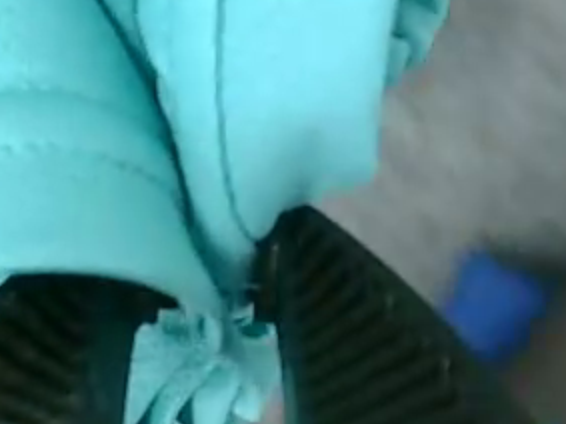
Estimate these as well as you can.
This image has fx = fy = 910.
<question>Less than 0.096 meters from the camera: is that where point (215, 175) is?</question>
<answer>no</answer>
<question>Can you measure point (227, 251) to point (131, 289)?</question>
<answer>Just about 0.02 meters.</answer>
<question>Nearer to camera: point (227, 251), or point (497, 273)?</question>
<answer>Point (227, 251) is closest.</answer>
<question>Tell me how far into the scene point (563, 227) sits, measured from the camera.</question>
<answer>It's about 0.29 meters away.</answer>
